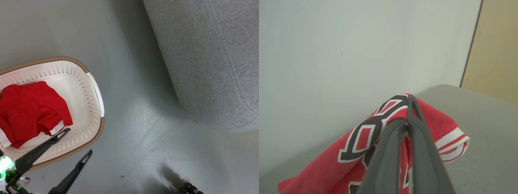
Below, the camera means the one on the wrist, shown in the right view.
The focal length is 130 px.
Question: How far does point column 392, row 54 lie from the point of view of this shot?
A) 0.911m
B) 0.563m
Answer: B

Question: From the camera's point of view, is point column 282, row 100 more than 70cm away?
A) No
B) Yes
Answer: A

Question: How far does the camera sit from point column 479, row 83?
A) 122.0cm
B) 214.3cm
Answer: A

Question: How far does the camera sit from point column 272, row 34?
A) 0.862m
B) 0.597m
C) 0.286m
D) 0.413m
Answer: C

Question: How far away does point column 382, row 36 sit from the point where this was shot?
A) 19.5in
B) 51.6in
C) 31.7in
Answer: A

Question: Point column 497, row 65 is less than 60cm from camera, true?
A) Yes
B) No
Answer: B

